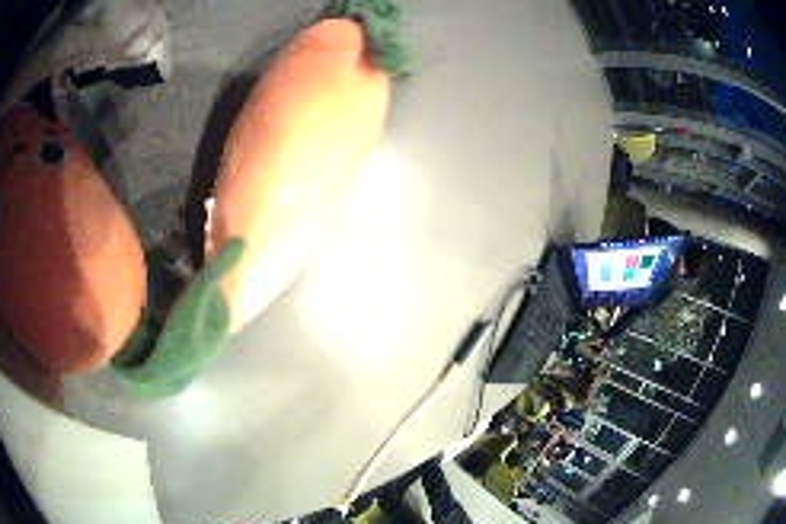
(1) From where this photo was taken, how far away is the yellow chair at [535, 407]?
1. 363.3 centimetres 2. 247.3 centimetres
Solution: 2
